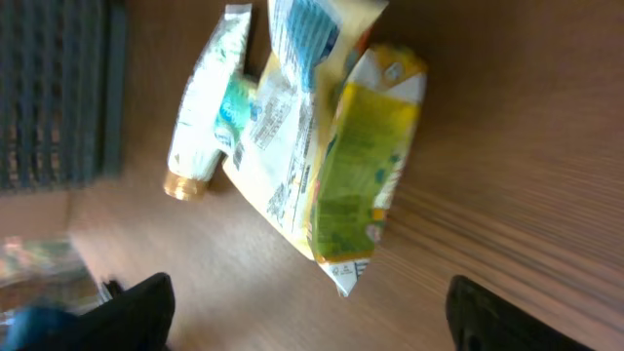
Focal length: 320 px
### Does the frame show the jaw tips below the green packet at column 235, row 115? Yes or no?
yes

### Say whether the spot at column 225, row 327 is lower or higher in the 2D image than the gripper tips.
lower

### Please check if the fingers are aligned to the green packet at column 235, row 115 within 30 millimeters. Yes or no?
no

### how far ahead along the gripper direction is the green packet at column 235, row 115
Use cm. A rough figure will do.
24

